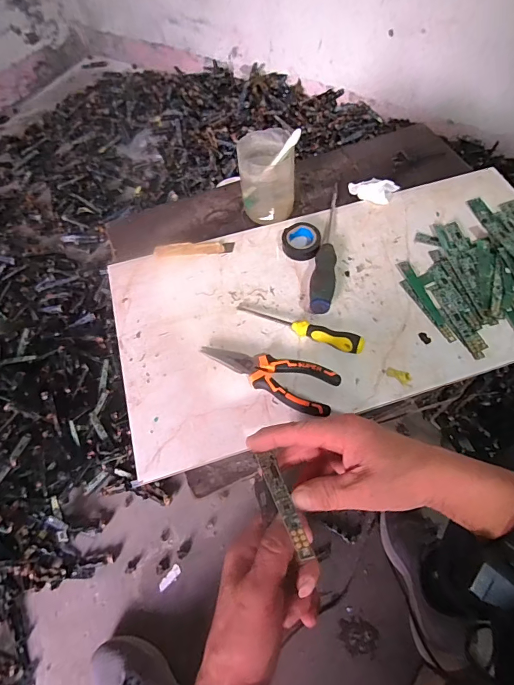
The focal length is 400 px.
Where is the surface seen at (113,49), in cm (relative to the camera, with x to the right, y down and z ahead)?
(-51.8, -106.4, 146.5)

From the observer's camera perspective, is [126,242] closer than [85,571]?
Yes

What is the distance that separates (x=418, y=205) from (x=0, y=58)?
1.475m

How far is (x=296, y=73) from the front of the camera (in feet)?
4.090

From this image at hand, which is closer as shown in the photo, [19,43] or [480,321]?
[480,321]

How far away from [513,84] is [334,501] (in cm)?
117.8

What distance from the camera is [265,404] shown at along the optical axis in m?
0.439

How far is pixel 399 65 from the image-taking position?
1.082 m

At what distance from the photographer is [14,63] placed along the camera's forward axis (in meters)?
1.348

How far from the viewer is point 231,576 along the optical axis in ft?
0.947

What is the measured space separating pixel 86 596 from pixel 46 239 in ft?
2.890

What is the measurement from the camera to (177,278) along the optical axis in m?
0.521

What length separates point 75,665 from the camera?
2.304 feet

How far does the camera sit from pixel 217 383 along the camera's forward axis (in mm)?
455

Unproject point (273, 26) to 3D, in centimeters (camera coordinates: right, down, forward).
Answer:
(5.1, -94.1, 117.7)

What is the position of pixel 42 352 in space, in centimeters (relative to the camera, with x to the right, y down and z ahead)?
(-47.2, 2.1, 91.2)

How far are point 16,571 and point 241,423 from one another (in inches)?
24.22

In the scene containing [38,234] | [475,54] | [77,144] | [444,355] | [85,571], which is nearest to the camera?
[444,355]

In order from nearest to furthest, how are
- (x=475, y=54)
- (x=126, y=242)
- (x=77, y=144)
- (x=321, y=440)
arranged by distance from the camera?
(x=321, y=440) → (x=126, y=242) → (x=475, y=54) → (x=77, y=144)

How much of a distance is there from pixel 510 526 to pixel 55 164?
1.446 metres

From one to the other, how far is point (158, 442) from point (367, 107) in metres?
1.219

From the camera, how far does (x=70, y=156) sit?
1.272 meters

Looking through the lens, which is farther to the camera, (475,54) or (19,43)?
(19,43)
